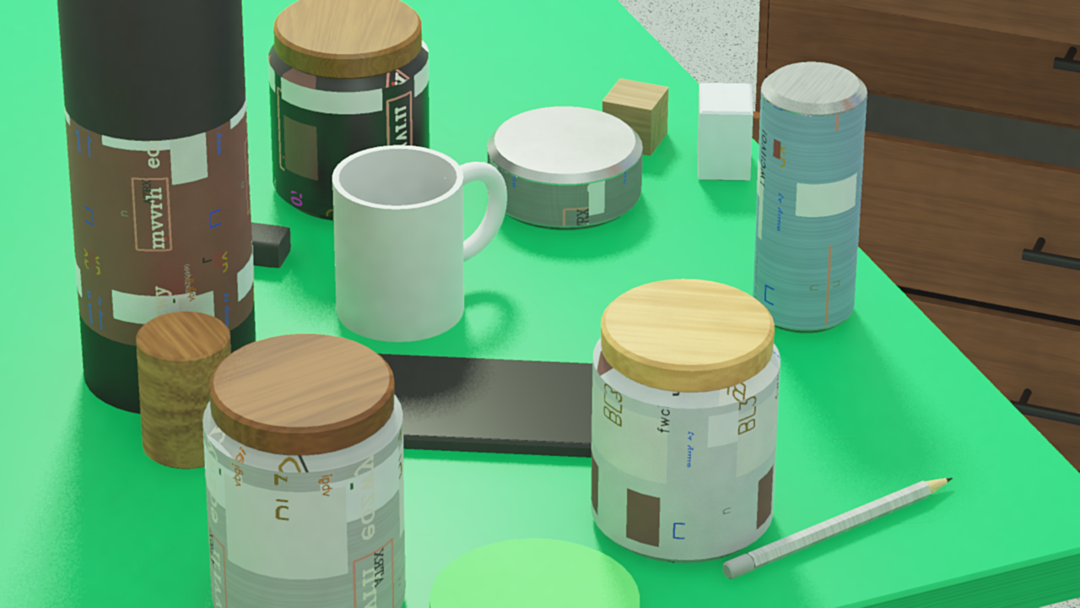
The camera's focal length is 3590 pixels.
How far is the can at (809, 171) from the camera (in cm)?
186.1
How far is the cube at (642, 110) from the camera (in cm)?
205.9
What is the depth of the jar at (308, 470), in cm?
158.5
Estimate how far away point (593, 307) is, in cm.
187.5
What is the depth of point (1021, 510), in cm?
171.6
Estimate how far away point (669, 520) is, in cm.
165.9
